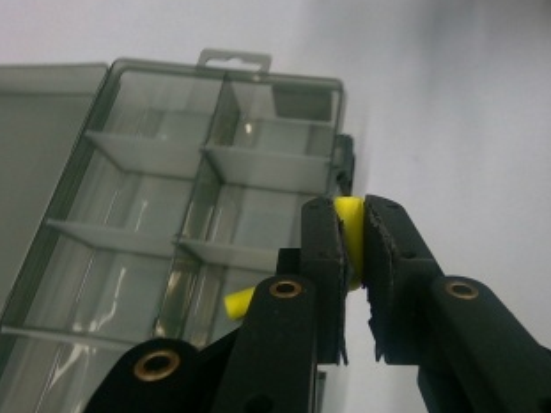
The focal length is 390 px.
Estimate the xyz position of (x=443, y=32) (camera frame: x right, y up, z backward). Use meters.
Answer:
(0.118, 0.122, -0.258)

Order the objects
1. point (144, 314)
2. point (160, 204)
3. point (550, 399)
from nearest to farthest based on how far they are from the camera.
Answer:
point (550, 399)
point (144, 314)
point (160, 204)

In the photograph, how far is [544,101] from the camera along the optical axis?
9.07 inches

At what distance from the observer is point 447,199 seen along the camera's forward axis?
21.5 cm

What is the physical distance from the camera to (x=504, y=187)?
213mm

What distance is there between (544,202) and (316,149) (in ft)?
0.451

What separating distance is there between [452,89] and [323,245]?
21.3cm

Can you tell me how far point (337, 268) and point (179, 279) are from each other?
0.130m

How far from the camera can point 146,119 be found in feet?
0.839

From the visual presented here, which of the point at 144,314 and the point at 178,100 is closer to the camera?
the point at 144,314

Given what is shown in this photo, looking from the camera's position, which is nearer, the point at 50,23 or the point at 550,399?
the point at 550,399

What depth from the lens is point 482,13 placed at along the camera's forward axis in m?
0.261

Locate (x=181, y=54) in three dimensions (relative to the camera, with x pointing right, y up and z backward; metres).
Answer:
(-0.065, 0.106, -0.275)

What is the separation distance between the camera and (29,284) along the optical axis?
7.37 inches

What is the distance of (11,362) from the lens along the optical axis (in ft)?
0.696

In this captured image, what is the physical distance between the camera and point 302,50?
0.871 feet

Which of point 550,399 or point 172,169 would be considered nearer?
point 550,399

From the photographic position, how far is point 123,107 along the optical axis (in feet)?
0.786

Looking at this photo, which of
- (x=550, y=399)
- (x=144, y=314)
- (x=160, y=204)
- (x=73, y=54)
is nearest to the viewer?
(x=550, y=399)

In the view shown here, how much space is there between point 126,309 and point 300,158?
12.1 cm

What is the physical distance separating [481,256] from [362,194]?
0.074 meters

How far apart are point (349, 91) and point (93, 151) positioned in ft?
0.514

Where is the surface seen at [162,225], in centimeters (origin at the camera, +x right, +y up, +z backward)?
(-6.4, -1.1, -22.8)
